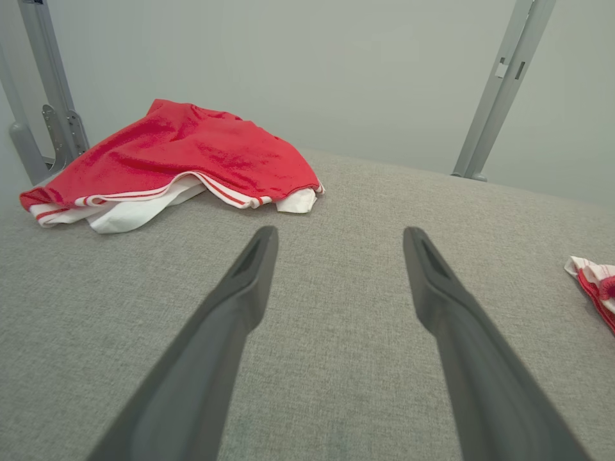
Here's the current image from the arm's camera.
What's the camera depth reading for the spot at (314, 218)?
Answer:
284mm.
What's the camera depth reading for the spot at (53, 94)?
Answer:
693mm.
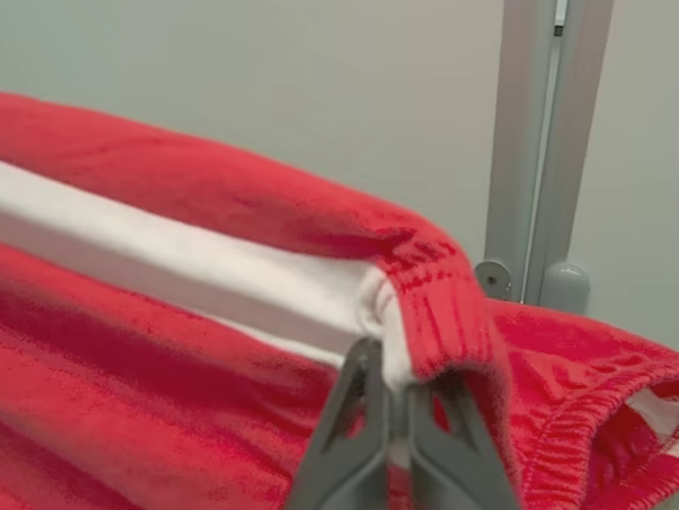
What's the camera depth reading for the spot at (633, 259)?
Answer:
484mm.
What's the camera depth reading for the spot at (451, 112)?
Answer:
495mm.
